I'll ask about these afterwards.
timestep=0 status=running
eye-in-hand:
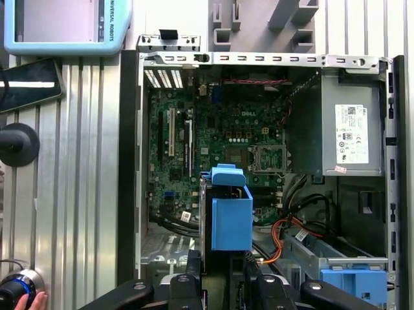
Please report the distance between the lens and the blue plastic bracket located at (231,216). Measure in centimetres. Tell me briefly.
12.8 cm or so.

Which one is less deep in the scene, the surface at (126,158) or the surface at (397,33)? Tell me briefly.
Looks like the surface at (126,158).

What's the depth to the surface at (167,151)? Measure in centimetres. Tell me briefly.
Estimated at 46.4 cm.

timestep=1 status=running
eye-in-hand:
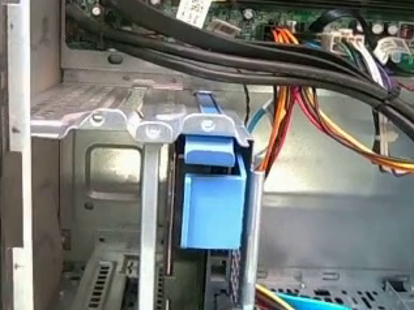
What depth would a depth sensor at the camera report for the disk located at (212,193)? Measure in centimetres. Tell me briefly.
That's 17.7 cm.

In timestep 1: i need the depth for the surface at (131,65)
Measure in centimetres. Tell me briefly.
Its depth is about 30.9 cm.

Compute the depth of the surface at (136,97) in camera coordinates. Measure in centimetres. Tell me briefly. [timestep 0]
Maybe 31.7 cm.

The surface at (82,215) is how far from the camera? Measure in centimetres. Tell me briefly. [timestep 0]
The surface at (82,215) sits about 47.8 cm away.

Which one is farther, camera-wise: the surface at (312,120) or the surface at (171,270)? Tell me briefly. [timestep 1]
The surface at (312,120) lies farther out.

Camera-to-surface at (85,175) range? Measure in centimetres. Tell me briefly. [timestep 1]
About 32.9 cm.

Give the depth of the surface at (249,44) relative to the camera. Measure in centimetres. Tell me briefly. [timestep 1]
Its depth is about 23.4 cm.

